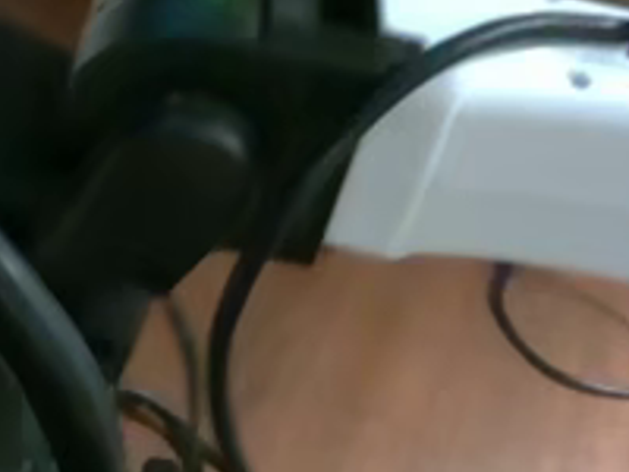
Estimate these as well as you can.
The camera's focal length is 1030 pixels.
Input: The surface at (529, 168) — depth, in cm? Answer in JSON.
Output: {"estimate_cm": 23.2}
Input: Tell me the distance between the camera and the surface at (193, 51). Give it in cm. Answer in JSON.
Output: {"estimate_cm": 20.7}
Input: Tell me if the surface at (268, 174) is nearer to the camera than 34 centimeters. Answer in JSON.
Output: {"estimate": true}
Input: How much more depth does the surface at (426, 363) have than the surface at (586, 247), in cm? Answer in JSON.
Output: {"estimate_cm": 51.1}
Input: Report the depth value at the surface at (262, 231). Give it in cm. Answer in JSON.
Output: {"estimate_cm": 23.0}
